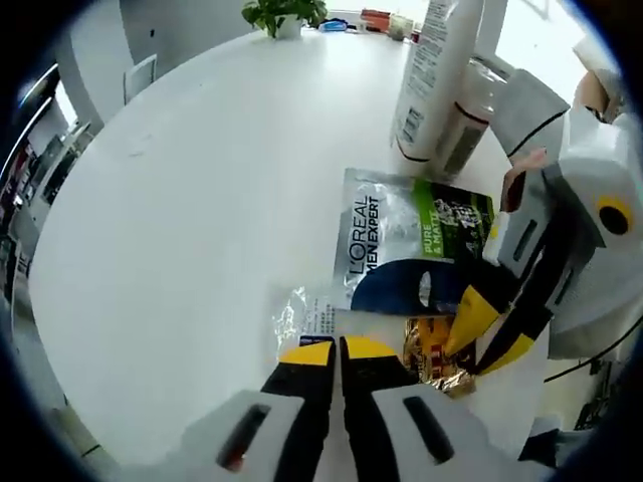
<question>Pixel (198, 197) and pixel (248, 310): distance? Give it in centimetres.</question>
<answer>12</answer>
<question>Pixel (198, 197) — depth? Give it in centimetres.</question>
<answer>17</answer>
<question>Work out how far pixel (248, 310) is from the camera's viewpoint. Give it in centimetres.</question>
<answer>13</answer>
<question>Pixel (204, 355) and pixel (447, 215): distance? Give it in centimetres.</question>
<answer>22</answer>
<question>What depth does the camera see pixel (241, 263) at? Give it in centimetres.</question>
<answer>14</answer>
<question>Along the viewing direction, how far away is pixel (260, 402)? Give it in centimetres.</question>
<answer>5</answer>
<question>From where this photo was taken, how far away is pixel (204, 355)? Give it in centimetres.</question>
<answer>11</answer>
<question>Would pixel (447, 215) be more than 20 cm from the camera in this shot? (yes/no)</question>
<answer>no</answer>
